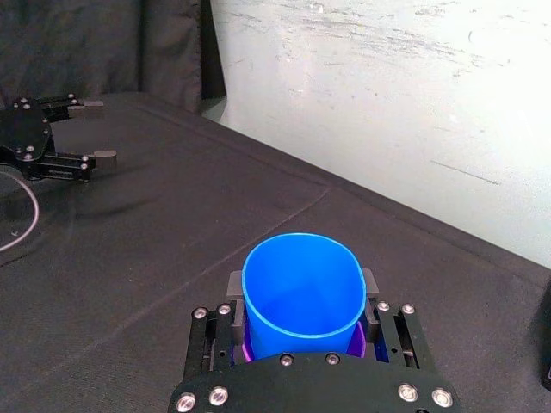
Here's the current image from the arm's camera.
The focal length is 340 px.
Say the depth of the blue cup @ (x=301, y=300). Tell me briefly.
Looks like 20.0 cm.

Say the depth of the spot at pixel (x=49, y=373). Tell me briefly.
Looks like 23.3 cm.

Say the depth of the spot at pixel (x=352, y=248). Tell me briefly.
Looks like 35.7 cm.

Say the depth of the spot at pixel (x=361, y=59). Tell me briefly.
Looks like 67.4 cm.

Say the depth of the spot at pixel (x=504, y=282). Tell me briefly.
Looks like 32.4 cm.

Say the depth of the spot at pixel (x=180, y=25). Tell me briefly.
Looks like 77.1 cm.

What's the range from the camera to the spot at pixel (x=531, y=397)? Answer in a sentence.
The depth is 23.5 cm.

